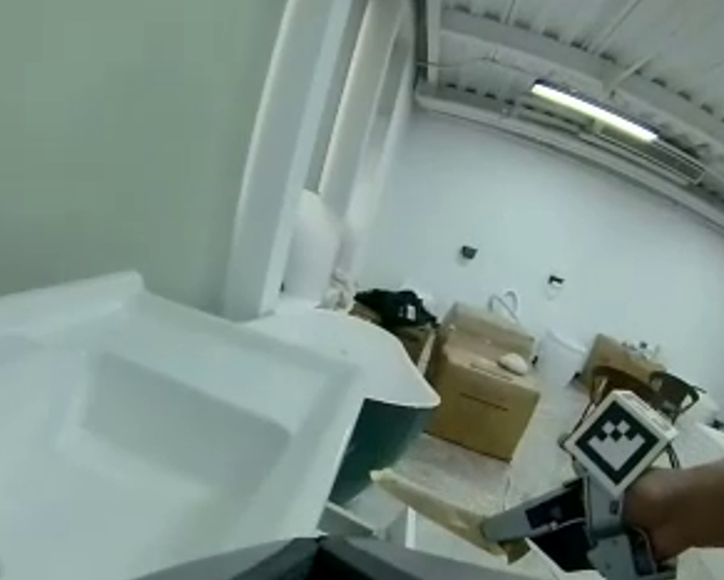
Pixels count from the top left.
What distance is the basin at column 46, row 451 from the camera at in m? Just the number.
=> 0.35
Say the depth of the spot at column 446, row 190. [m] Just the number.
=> 4.36
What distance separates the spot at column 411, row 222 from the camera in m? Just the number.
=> 4.44
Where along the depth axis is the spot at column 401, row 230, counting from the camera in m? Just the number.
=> 4.46
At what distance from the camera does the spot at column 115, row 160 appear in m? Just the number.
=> 0.73
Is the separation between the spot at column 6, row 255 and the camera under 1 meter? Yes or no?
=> yes
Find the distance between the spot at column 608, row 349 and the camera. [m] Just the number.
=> 3.71
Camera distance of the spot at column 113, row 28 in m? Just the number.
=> 0.61
